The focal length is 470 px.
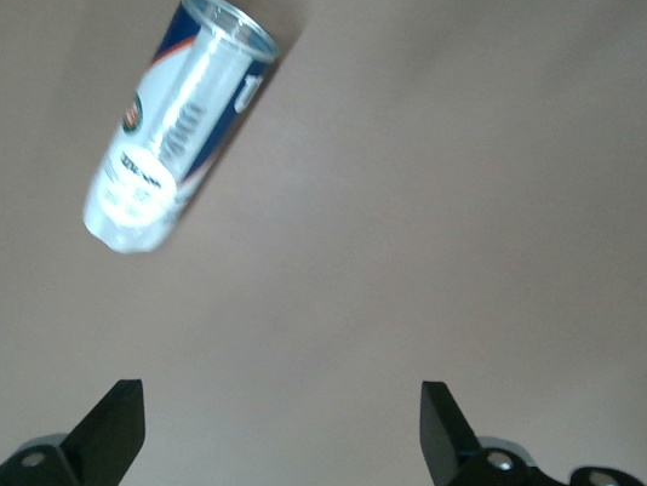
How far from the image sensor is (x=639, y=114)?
332mm

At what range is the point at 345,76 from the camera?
1.172 feet

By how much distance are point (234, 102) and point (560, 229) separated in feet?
0.896

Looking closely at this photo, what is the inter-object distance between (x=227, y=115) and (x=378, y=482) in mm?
454

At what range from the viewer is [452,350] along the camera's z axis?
45.2 centimetres

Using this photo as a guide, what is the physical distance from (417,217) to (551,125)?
0.400 ft

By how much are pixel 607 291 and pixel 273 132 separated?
0.309m

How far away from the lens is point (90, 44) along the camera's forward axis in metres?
0.384

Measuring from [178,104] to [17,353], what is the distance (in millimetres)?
451

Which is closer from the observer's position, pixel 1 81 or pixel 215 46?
pixel 215 46

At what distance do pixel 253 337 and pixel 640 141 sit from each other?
0.379m

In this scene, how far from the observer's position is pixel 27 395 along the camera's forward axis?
2.009 feet

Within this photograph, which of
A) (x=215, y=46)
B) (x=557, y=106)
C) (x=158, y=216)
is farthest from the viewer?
(x=158, y=216)

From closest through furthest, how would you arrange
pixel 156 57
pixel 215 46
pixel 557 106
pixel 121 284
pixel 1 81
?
pixel 215 46 < pixel 156 57 < pixel 557 106 < pixel 1 81 < pixel 121 284

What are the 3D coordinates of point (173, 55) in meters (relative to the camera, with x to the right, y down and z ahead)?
(-0.099, -0.124, 0.303)

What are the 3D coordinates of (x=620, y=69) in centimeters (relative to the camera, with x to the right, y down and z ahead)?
(20.4, -11.9, 32.1)

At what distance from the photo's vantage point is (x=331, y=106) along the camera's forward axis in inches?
14.54

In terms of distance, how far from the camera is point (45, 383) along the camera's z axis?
0.593 m

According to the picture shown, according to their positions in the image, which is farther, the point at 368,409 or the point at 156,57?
the point at 368,409

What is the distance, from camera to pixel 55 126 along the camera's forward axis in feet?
1.395

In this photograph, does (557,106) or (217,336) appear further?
(217,336)

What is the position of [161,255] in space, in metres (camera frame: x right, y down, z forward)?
(-0.163, 0.012, 0.467)

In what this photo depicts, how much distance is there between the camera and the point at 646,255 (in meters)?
0.376
